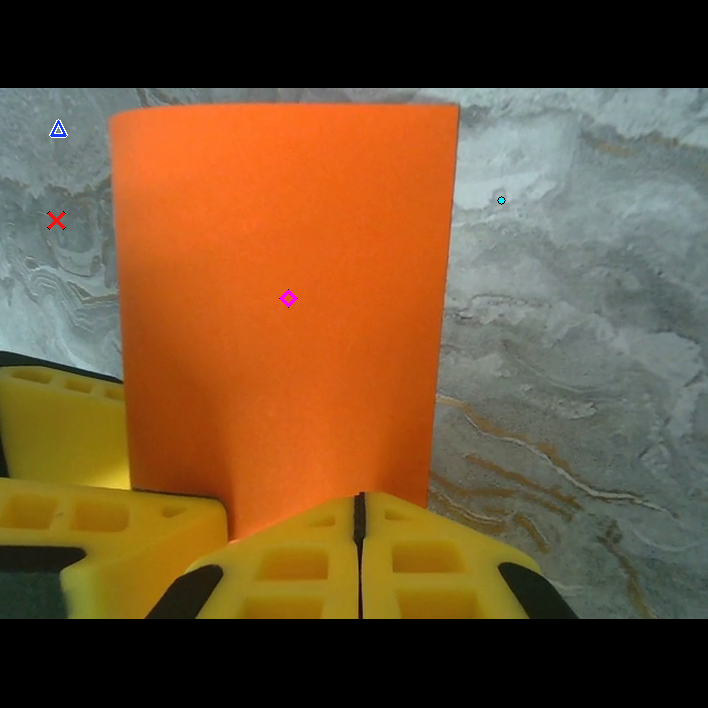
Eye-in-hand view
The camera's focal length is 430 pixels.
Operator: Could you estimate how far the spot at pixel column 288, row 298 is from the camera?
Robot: 9.4 cm
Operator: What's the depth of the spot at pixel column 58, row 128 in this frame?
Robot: 17.7 cm
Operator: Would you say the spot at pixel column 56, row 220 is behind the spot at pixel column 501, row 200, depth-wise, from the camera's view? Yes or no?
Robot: yes
